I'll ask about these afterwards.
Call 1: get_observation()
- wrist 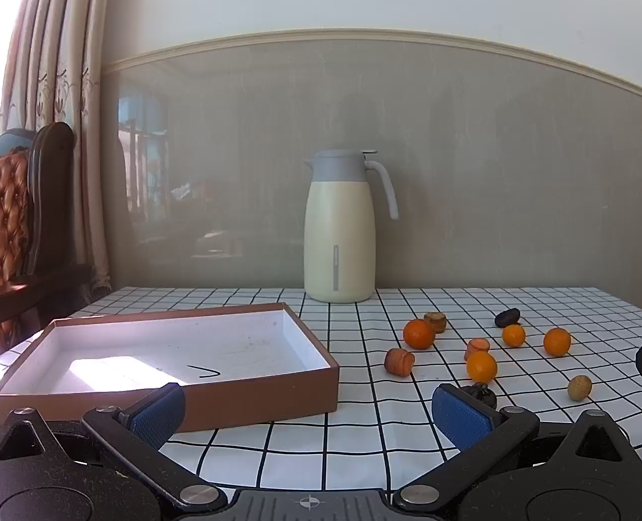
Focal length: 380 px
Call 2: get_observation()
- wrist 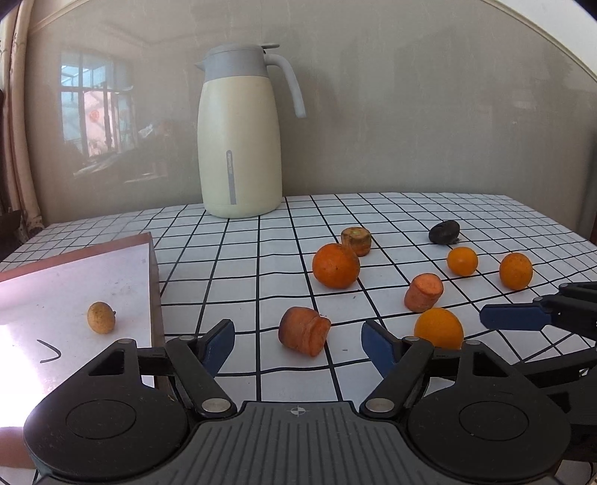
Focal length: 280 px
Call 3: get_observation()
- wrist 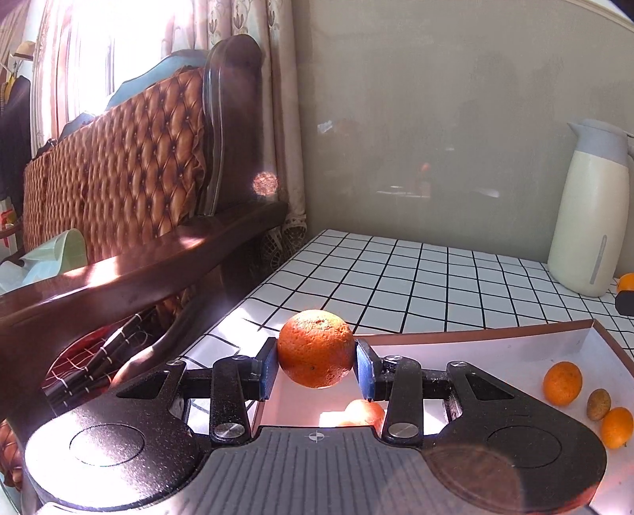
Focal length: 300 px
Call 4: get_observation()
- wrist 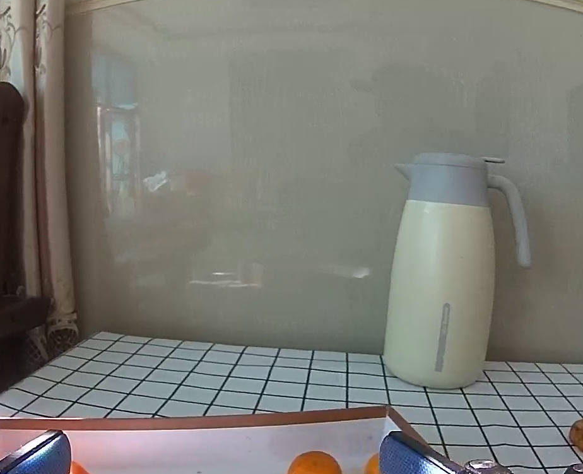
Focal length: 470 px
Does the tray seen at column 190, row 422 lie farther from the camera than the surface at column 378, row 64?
No.

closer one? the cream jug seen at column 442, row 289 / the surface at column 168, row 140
The cream jug seen at column 442, row 289.

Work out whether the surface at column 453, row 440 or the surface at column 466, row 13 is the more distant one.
The surface at column 466, row 13.

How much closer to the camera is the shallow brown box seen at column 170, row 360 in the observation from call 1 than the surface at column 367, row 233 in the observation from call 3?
17 centimetres.

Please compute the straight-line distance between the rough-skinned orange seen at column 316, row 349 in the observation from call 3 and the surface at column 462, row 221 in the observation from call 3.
47 centimetres.

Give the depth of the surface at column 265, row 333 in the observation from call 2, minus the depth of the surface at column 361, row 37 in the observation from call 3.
-22 centimetres.

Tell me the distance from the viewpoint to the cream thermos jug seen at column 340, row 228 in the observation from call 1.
64 centimetres.

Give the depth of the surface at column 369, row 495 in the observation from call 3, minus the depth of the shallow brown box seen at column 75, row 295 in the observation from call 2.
-18 centimetres.

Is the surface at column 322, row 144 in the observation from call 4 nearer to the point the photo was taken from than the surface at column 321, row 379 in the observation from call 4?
No.

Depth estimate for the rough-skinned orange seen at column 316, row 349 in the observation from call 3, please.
13 centimetres.

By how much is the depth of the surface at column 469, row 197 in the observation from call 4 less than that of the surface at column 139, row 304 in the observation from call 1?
15 centimetres.

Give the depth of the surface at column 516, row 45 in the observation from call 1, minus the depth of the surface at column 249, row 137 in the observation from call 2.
35 centimetres.

